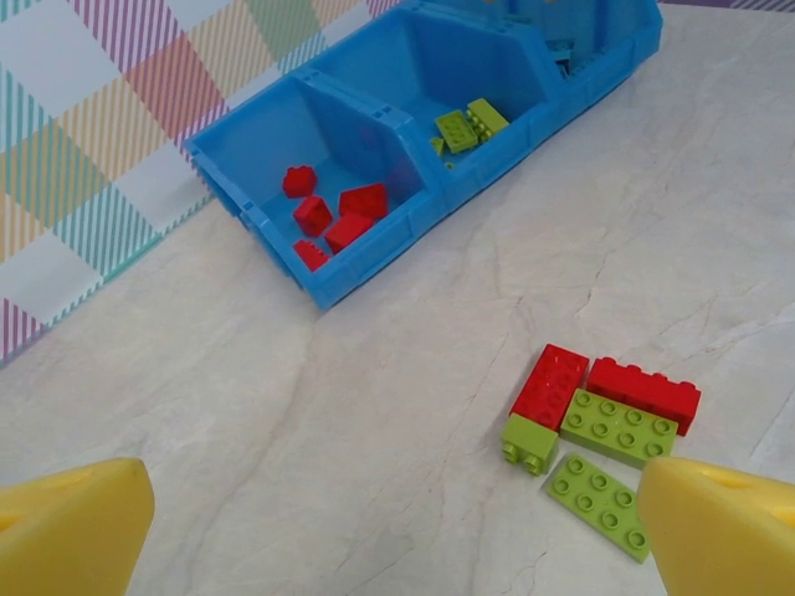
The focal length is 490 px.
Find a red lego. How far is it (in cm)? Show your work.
Position in the image: (542, 402)
Edges: (529, 376), (571, 397)
Span in the image = √((571 − 529)² + (397 − 376)²) = 47 px
Actual span ≈ 3.1 cm
Distance from the camera = focal length × actual span ÷ span in the image = 490 × 3.1 ÷ 47 = 32.3 cm
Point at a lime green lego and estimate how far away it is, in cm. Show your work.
Position in the image: (630, 435)
Edges: (610, 456), (627, 406)
Span in the image = √((627 − 610)² + (456 − 406)²) = 53 px
Actual span ≈ 3.3 cm
Distance from the camera = focal length × actual span ÷ span in the image = 490 × 3.3 ÷ 53 = 30.5 cm
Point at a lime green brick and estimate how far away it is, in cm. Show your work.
Position in the image: (528, 443)
Edges: (501, 433), (553, 457)
Span in the image = √((553 − 501)² + (457 − 433)²) = 57 px
Actual span ≈ 3.4 cm
Distance from the camera = focal length × actual span ÷ span in the image = 490 × 3.4 ÷ 57 = 29.2 cm
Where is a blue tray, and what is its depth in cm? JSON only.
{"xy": [352, 114], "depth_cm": 46.6}
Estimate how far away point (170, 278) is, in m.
0.56
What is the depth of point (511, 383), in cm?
36.7
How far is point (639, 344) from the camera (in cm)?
35.7
